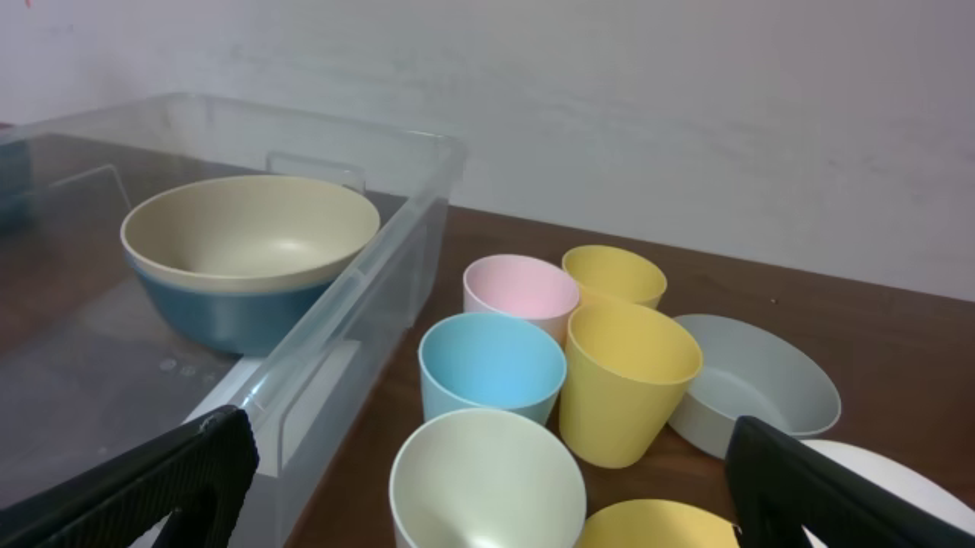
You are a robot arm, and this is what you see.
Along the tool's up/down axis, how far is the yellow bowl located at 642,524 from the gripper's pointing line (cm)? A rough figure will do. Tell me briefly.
Move 13 centimetres down.
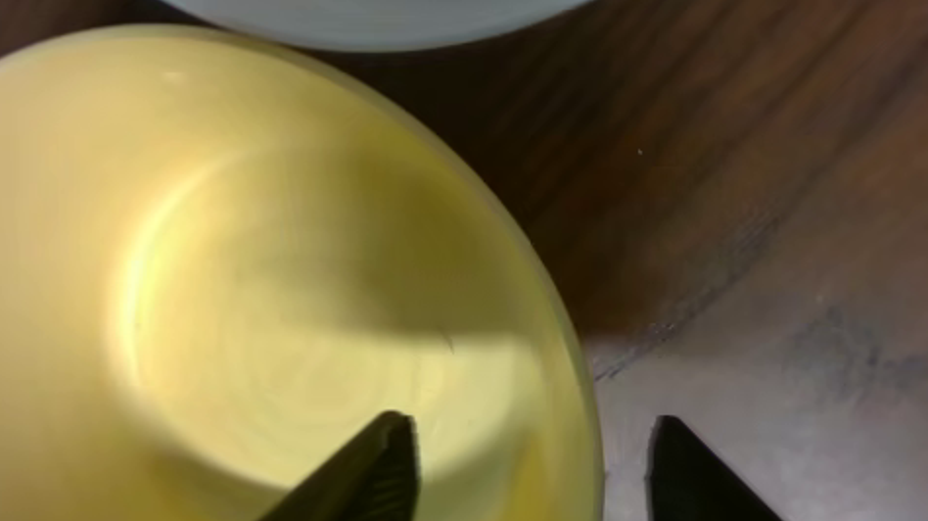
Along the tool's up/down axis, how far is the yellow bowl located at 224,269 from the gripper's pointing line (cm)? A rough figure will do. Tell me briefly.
Move 1 centimetre up.
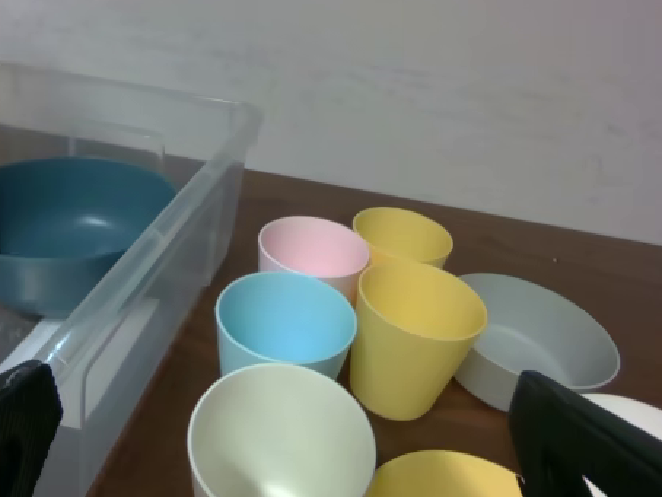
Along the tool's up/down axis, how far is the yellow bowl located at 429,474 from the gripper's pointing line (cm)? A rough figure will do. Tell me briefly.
Move 13 centimetres down.
